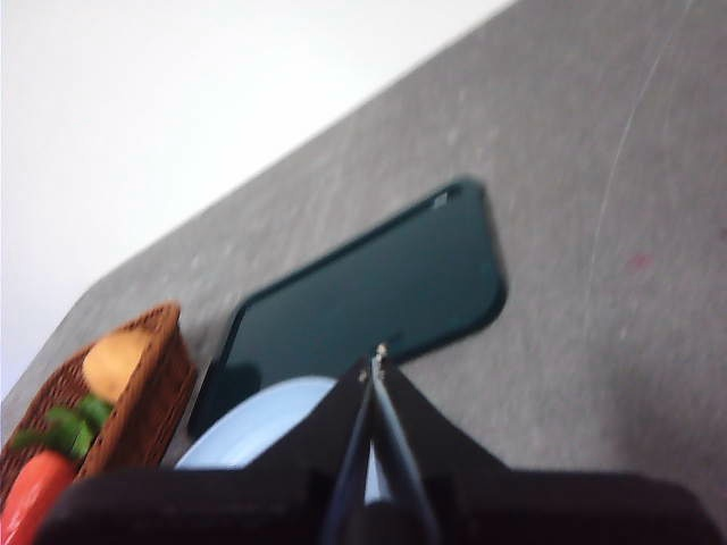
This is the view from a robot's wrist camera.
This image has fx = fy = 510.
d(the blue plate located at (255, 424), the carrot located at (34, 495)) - 217 mm
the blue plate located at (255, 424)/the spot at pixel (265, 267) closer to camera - the blue plate located at (255, 424)
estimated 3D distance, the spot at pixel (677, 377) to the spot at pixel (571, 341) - 52 mm
